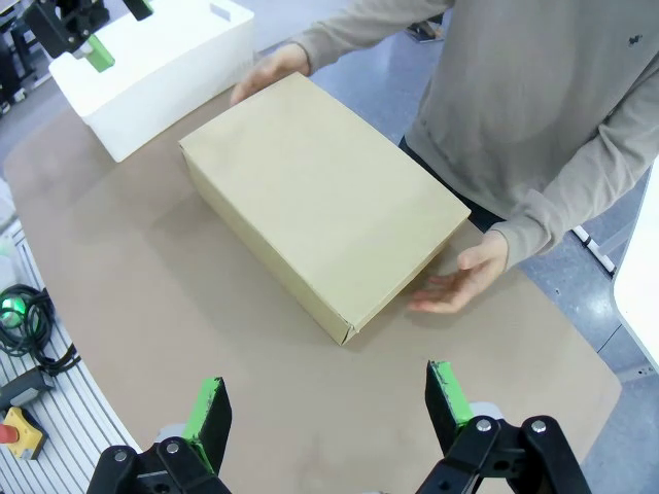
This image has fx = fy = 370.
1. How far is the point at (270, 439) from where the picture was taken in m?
0.441 m
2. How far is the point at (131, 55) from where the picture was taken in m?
0.631 m
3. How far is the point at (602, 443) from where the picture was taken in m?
1.199 m
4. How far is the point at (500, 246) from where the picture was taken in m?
0.429 m
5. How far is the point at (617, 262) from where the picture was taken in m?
1.545 m
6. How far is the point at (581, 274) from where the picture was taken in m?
1.541 m
